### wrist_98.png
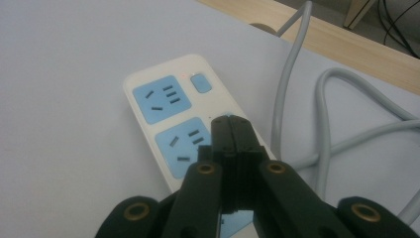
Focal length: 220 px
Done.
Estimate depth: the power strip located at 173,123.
Roughly 14.9 cm.
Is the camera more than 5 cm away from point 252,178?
Yes.
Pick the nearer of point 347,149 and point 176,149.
Point 176,149 is closest.
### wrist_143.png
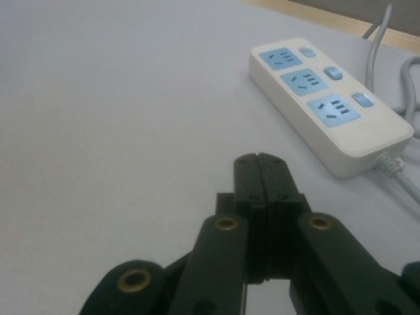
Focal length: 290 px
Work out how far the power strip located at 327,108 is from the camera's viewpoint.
Estimated at 23.2 cm.
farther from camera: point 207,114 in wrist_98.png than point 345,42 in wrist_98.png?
No.
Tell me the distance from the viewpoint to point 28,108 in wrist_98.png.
I'd say 17.6 cm.
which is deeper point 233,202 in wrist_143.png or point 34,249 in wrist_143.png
The farther one is point 34,249 in wrist_143.png.
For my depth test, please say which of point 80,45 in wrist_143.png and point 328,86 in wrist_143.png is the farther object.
Point 80,45 in wrist_143.png, by depth.
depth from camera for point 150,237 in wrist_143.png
Somewhere near 19.9 cm.
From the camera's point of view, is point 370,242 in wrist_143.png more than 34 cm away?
No.
